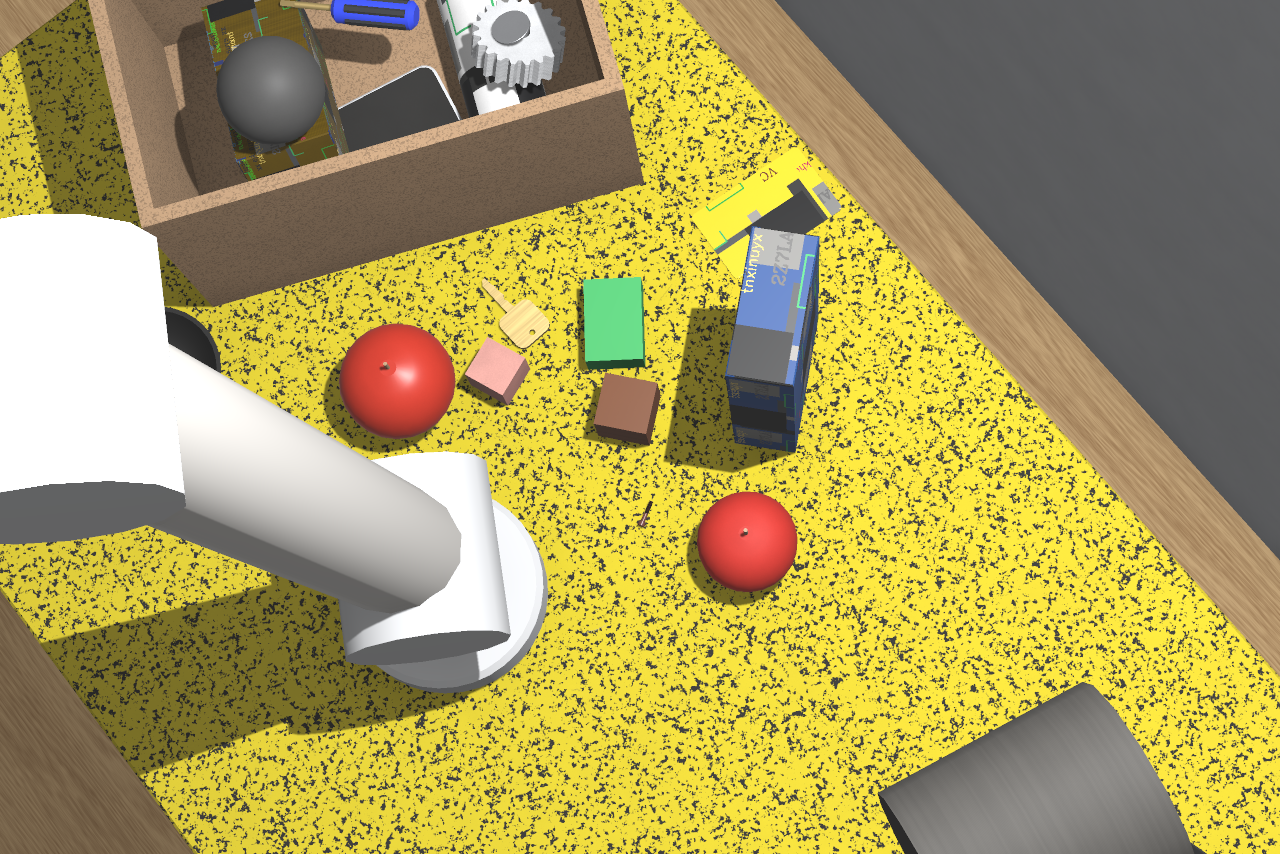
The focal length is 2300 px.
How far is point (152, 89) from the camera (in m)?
1.49
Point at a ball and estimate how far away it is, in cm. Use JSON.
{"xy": [270, 90], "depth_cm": 139.4}
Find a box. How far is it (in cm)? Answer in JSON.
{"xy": [773, 338], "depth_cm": 132.5}
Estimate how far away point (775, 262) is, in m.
1.33
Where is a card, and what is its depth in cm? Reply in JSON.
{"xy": [766, 205], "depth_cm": 152.8}
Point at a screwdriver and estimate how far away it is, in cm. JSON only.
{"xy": [368, 12], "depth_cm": 147.5}
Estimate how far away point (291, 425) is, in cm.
107.9
